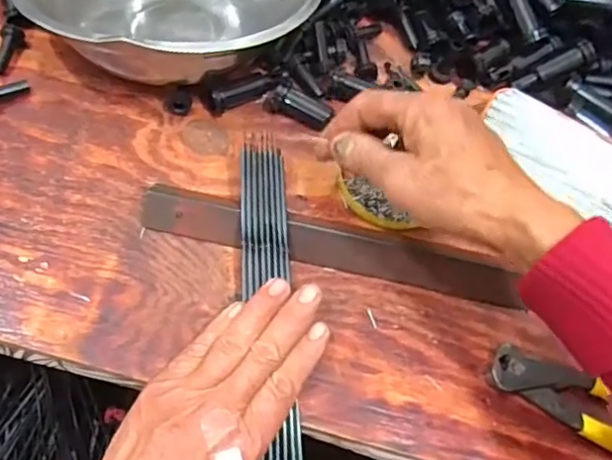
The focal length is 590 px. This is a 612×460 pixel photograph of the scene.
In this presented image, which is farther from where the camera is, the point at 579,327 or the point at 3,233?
the point at 3,233

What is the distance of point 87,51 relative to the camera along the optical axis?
1.337 ft

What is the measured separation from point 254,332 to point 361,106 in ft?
0.498

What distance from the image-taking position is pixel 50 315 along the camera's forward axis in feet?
1.197

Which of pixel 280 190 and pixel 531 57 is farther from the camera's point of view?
pixel 531 57

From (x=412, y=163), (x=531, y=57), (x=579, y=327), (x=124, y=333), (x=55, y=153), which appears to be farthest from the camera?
(x=531, y=57)

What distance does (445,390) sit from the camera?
0.385m

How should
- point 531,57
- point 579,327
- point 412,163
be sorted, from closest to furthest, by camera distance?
point 579,327, point 412,163, point 531,57

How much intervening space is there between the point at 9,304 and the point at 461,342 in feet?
0.967

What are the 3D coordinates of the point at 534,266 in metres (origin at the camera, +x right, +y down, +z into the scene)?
(0.110, 0.017, 0.300)

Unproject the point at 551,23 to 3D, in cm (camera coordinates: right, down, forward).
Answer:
(20.0, -17.0, 50.5)

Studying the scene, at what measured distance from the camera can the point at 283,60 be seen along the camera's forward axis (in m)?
0.466

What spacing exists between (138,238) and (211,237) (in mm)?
50

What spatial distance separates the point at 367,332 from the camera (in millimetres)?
394

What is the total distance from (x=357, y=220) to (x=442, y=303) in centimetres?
8.0

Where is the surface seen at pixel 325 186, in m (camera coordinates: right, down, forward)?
(0.013, -0.032, 0.436)

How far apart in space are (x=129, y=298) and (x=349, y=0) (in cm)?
30.2

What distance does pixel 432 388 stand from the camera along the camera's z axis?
385mm

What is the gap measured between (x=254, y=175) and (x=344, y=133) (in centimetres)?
6.7

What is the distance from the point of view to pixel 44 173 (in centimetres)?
40.3

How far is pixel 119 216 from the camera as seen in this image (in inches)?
15.65

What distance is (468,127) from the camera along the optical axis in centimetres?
33.0

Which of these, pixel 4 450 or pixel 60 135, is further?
pixel 4 450
